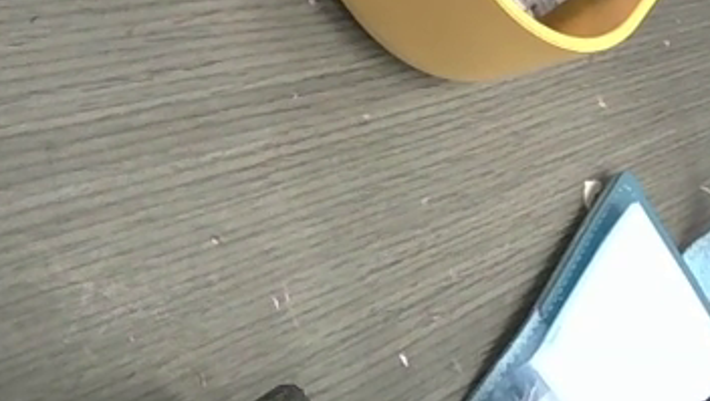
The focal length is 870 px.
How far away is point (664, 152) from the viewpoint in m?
0.266

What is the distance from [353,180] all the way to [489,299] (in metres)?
0.047

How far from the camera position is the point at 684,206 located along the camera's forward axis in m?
0.270

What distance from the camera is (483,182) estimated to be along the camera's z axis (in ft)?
0.706

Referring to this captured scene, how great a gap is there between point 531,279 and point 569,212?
0.025 meters

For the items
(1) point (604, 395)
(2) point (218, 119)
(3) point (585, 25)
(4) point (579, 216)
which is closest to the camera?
(2) point (218, 119)

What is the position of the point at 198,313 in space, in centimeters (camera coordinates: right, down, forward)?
(-2.8, 2.1, 16.5)

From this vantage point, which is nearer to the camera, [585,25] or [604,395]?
[585,25]

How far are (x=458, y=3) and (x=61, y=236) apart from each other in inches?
3.18

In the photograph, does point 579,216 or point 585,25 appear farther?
point 579,216

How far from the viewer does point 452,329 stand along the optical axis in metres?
0.202

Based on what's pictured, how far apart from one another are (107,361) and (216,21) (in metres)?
0.067

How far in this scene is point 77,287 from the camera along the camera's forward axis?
0.154 m

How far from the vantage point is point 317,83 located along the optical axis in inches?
7.44

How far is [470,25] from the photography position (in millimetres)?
171

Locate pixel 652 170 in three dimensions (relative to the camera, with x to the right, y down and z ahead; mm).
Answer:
(91, -10, 260)

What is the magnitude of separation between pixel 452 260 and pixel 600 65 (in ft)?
0.278

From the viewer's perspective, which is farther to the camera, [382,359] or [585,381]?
[585,381]

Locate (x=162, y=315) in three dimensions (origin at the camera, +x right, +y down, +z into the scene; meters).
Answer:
(-0.033, 0.021, 0.161)

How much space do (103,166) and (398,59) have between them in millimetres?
73

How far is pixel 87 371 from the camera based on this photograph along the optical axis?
15.2 centimetres

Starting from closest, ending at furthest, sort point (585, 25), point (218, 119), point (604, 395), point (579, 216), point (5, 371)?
point (5, 371), point (218, 119), point (585, 25), point (604, 395), point (579, 216)

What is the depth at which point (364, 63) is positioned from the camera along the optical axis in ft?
0.647
